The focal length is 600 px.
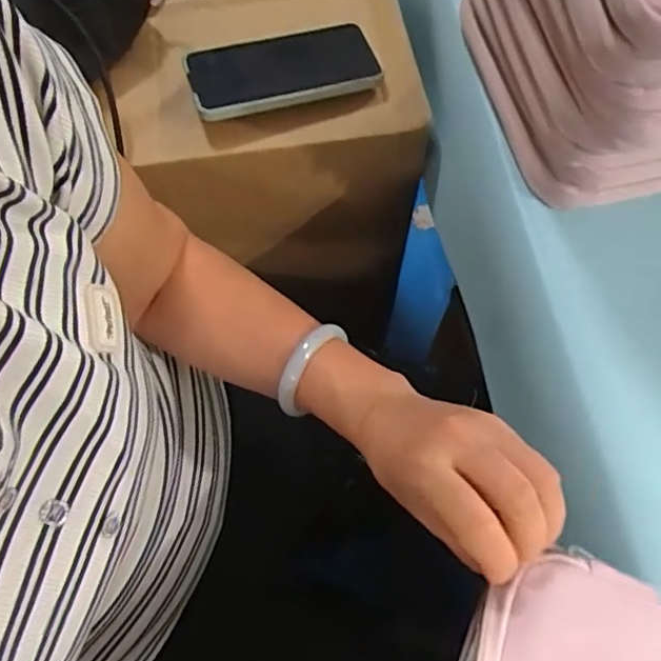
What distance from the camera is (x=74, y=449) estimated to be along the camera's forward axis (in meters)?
0.27

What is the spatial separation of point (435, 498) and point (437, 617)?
294mm

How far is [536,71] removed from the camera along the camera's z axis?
390 millimetres

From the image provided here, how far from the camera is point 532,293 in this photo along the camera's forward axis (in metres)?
0.43

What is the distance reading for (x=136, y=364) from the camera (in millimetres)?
295

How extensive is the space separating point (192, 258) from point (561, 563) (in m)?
0.28

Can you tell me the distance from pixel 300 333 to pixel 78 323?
156 millimetres

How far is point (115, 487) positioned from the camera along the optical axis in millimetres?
282

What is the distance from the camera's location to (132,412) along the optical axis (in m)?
0.29

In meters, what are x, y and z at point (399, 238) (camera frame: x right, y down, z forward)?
(0.068, -0.091, 0.593)

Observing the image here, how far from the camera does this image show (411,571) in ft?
1.76

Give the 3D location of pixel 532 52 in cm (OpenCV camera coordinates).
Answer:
(13.0, -18.0, 38.7)

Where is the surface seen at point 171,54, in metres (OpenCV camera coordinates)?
(-0.141, -0.244, 0.529)

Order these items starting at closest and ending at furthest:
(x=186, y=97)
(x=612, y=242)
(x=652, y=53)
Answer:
(x=652, y=53), (x=612, y=242), (x=186, y=97)

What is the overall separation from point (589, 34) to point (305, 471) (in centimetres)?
42.2

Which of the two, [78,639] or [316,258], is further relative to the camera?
[316,258]

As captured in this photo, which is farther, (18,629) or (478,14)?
(478,14)

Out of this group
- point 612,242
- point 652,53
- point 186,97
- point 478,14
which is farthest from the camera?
point 186,97

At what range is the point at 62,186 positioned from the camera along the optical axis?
0.26 meters

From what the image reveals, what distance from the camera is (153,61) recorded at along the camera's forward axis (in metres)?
0.53

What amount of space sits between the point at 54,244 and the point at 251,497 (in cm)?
37.4

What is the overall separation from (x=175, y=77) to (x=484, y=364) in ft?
1.17

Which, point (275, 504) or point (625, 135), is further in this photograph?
point (275, 504)
